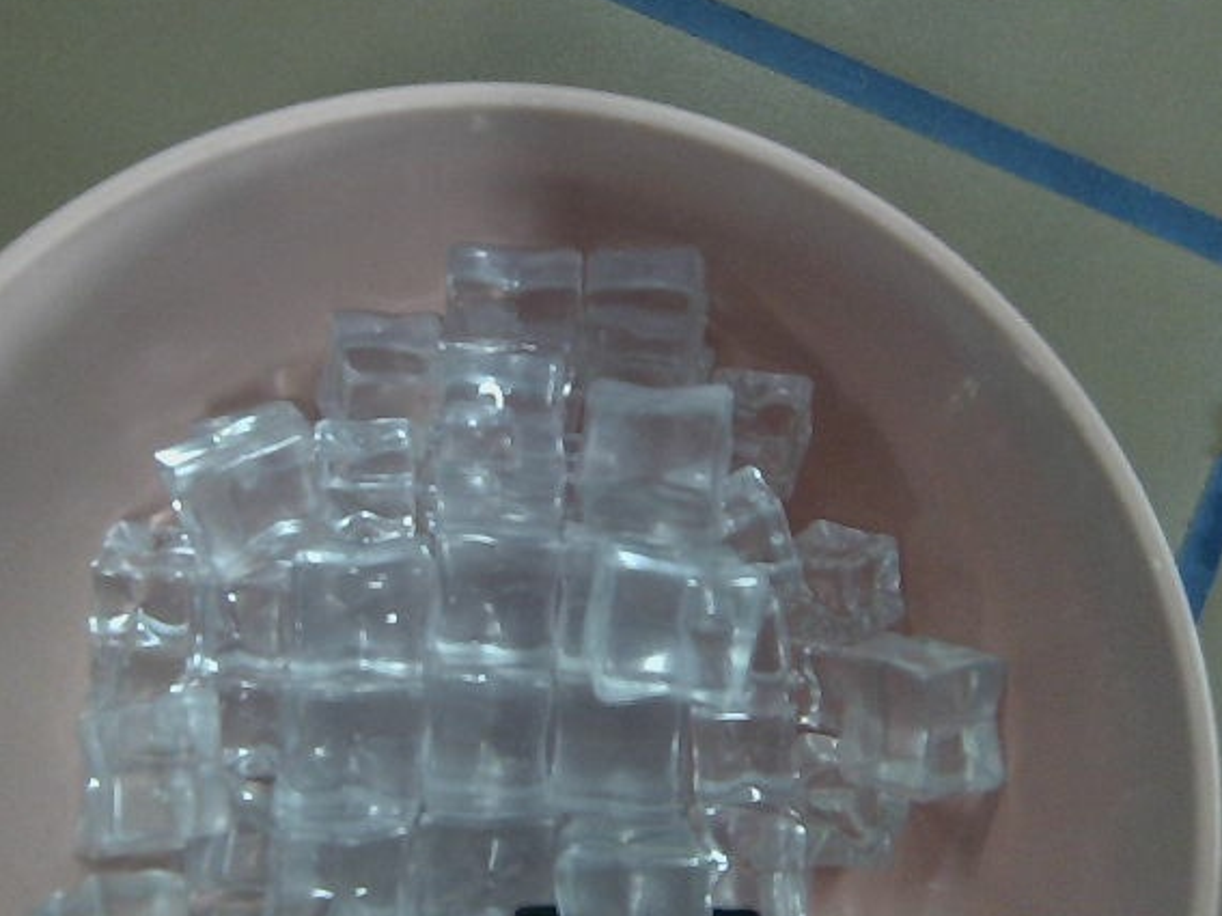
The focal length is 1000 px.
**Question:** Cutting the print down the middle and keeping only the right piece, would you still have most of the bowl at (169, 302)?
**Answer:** no

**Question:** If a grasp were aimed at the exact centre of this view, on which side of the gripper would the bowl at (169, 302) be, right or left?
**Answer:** left

